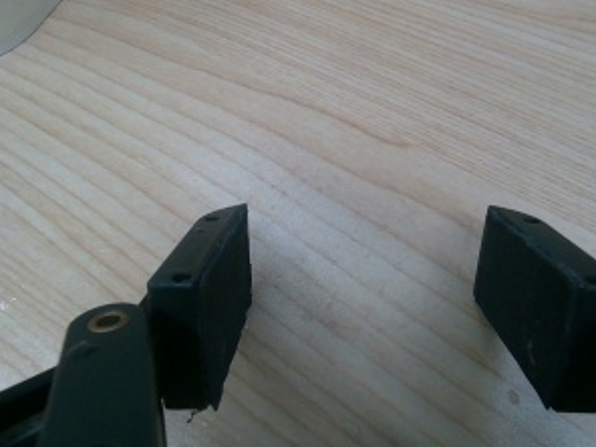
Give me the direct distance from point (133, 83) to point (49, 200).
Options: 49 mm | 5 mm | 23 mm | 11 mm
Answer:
49 mm
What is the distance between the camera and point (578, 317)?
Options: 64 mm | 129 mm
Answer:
64 mm
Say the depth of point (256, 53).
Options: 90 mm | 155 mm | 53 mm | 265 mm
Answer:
155 mm
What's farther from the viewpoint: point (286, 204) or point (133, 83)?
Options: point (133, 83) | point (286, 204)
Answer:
point (133, 83)
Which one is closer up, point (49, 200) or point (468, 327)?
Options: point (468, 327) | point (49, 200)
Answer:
point (468, 327)
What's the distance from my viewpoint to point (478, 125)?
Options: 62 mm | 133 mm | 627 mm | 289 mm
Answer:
133 mm
